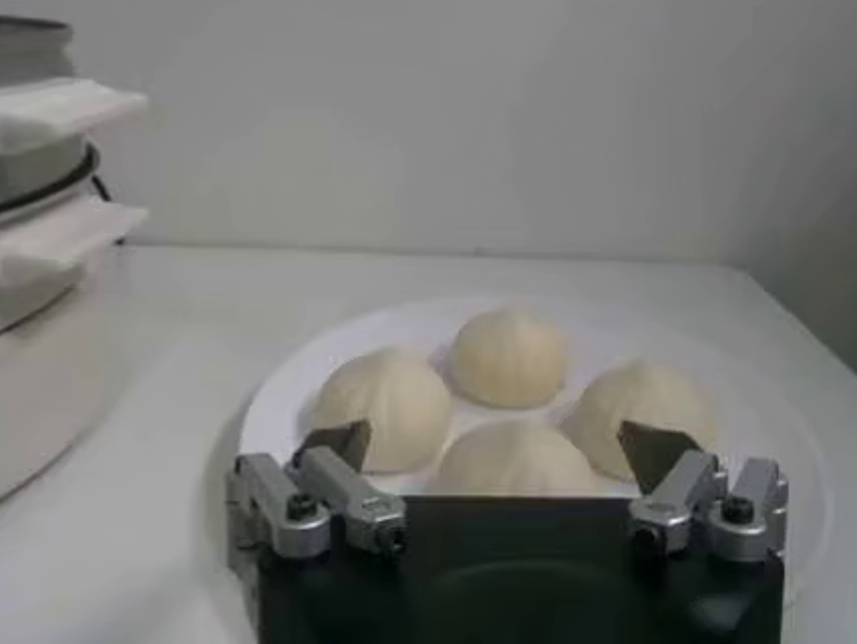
I need the width of the baozi at (509, 357). Report lengths in metres.
0.077
Tell me the distance from the viewpoint to the baozi at (509, 357). Report lengths in metres.
0.411
